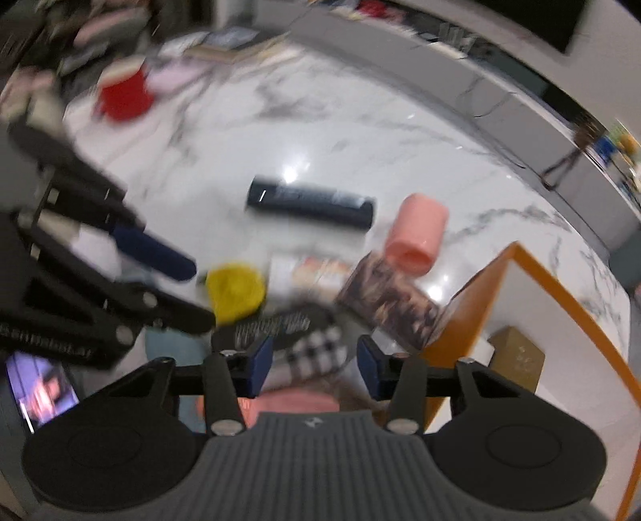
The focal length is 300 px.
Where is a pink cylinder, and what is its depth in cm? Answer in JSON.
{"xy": [416, 233], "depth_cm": 27.6}
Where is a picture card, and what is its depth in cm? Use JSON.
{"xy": [392, 304], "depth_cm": 25.6}
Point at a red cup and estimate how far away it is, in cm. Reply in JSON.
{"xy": [123, 96], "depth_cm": 34.7}
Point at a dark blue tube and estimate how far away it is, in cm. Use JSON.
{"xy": [310, 202], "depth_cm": 30.5}
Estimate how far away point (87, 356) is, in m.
0.078
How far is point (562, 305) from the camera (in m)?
0.189
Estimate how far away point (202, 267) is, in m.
0.286
